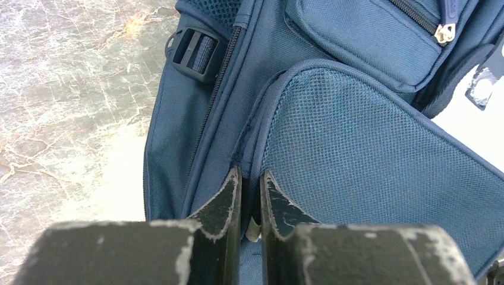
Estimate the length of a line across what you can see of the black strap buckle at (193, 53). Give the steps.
True span ≈ 3.2 cm
Edges: (185, 75), (203, 29)
Span in pixels = √((203 − 185)² + (75 − 29)²) = 49 px
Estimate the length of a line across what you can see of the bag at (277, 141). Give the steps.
True span ≈ 21.0 cm
Edges: (147, 141), (458, 141)
Span in pixels = 458 − 147 = 311 px
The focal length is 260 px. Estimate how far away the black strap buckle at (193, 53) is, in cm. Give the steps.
Distance from the camera = focal length × true span / span in pixels = 260 × 3.2 / 49 = 17.0 cm
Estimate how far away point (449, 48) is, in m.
0.181
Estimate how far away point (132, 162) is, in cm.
23.2
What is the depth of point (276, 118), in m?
0.133
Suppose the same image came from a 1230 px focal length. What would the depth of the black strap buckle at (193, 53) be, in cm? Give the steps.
Distance from the camera = focal length × true span / span in pixels = 1230 × 3.2 / 49 = 80.3 cm
